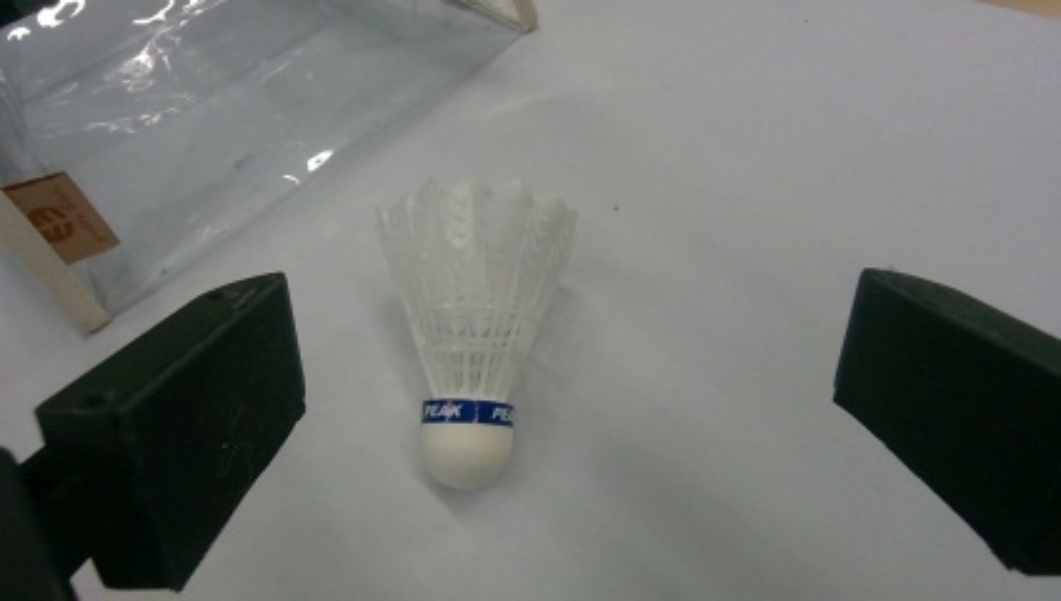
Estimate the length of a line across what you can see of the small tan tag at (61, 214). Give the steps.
True size ≈ 1.9 cm
Endpoints: (41, 232), (85, 195)
Size in the image = √((85 − 41)² + (232 − 195)²) = 57 px
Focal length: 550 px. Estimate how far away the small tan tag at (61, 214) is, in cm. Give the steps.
Distance = focal length × true size ÷ size in the image = 550 × 1.9 ÷ 57 = 18.3 cm
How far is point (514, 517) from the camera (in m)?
0.151
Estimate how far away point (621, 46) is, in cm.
26.7
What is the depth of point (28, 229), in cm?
17.5
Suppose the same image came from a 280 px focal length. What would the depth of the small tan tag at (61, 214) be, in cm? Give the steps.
Distance = focal length × true size ÷ size in the image = 280 × 1.9 ÷ 57 = 9.3 cm
